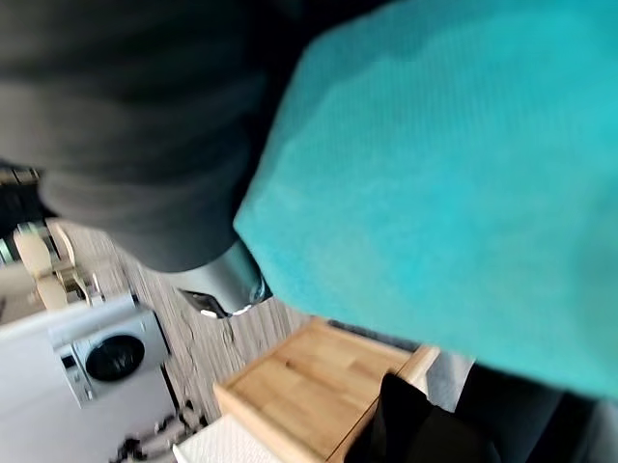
> Give me the range from the camera to the point at x=367, y=152. Answer in centimeters.
7.0
> Please compute the straight-line distance between the point at x=157, y=168 and the point at x=367, y=152. Answer in centimeters.
4.7
> What distance is the point at x=352, y=134 from the camera at? Answer in centimeters.
7.0
> Could you tell me how far apart the point at x=394, y=277 and the point at x=342, y=179 really are? Answer in centimeters.
2.8
